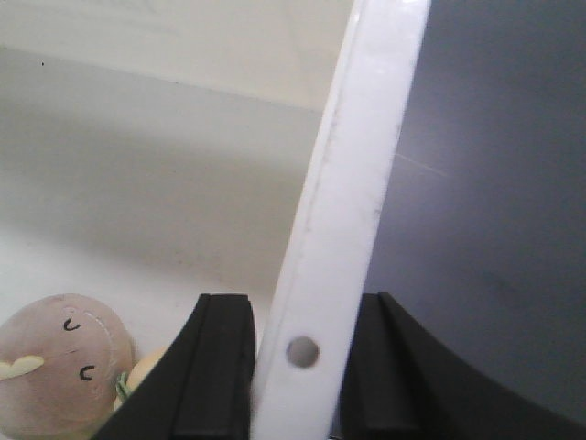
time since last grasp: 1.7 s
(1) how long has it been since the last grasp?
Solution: 1.7 s
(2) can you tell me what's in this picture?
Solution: two black gripper fingers are around a long white bar with a dark round spot near its end, with a round pink toy with a face at the lower left and a dark area on the right.
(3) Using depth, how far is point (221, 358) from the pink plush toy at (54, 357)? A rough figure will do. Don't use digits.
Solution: Two hundred seventeen millimetres.
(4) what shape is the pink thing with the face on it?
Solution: roughly round
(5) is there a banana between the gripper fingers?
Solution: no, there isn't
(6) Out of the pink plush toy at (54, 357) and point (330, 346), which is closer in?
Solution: Point (330, 346).
